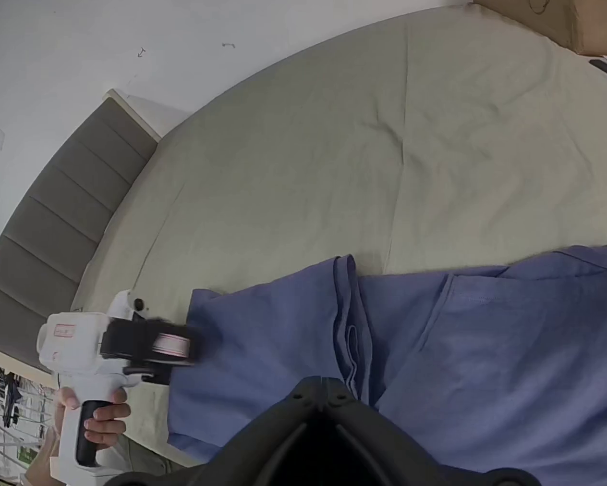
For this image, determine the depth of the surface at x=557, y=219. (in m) Its depth is about 0.175 metres.
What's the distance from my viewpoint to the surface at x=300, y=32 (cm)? Around 82.4 centimetres.
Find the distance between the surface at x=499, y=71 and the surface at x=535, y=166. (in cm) That's roughly 24.0 centimetres.
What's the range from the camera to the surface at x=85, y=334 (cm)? I'd estimate 20.5 centimetres.
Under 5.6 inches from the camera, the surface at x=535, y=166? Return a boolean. False
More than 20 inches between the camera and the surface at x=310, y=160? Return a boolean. False
